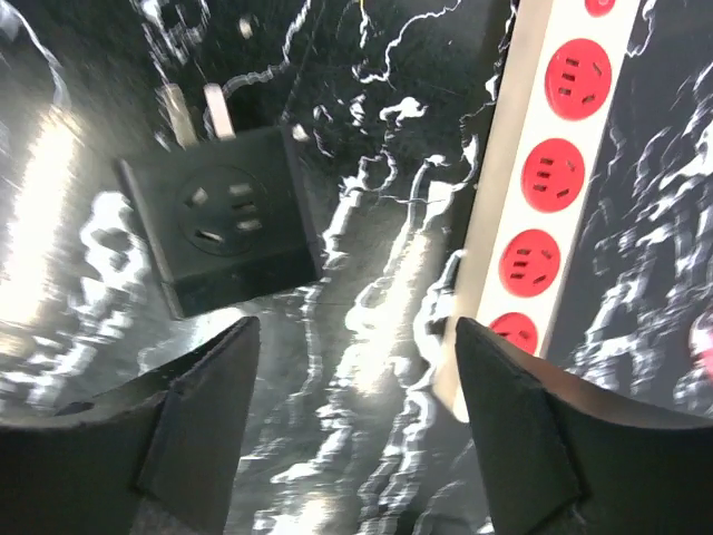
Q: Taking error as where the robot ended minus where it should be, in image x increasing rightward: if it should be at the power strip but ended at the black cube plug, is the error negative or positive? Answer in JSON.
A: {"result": "negative"}
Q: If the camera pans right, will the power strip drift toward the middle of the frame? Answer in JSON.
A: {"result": "yes"}
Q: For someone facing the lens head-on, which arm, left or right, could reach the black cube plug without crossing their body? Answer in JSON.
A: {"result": "right"}
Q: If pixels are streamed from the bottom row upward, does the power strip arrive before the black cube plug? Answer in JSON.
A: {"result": "no"}
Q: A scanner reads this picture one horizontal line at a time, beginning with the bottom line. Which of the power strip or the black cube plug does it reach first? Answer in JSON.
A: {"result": "the black cube plug"}
